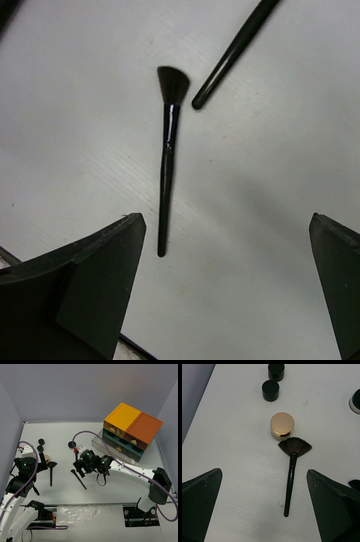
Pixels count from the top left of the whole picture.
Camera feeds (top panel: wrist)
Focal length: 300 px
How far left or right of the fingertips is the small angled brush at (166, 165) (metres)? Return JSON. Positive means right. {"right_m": -0.053}
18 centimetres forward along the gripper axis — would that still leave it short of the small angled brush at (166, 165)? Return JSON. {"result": false}
